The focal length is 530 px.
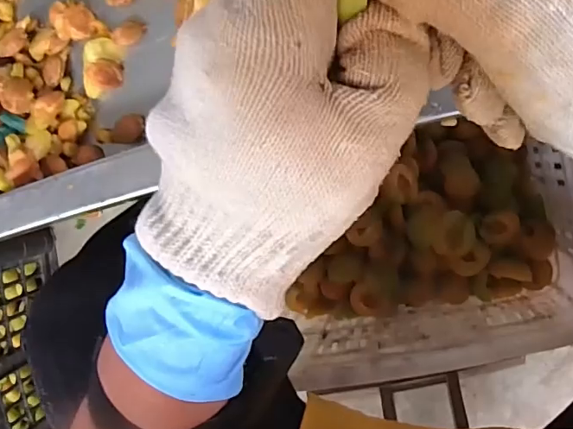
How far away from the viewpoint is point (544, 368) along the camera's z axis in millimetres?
702

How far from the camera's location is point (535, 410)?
717mm

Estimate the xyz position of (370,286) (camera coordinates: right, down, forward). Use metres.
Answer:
(0.096, 0.083, 0.602)

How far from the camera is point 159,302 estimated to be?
0.181 metres

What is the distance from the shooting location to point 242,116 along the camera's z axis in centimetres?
14.6

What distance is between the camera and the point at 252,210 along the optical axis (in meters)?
0.160

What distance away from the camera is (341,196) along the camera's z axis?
160 mm

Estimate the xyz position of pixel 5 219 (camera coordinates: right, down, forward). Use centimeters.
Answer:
(-18.7, 0.3, 31.7)

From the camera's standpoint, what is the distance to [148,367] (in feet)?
0.627

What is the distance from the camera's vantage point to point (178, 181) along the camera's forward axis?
171 millimetres

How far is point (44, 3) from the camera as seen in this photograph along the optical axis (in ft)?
1.185
